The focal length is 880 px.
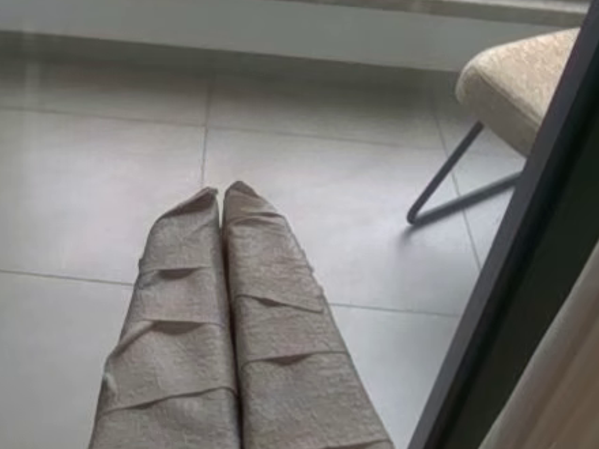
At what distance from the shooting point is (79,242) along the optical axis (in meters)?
1.72

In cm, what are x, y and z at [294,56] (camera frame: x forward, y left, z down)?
(226.9, 1.4, -41.8)

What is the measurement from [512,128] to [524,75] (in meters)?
0.12

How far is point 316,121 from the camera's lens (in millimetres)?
2138

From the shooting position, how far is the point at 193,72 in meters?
2.20

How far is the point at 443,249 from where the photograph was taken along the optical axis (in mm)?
1884

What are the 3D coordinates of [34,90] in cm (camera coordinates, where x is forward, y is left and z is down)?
(204.4, 62.5, -31.8)

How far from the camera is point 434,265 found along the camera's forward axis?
1844 millimetres

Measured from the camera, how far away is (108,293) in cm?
162.9

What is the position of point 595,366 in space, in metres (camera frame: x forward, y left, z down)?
(0.558, -0.175, 0.087)

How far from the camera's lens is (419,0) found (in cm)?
220.5

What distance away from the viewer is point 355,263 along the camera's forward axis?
1807 mm

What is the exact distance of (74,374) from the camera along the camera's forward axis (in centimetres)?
148.0
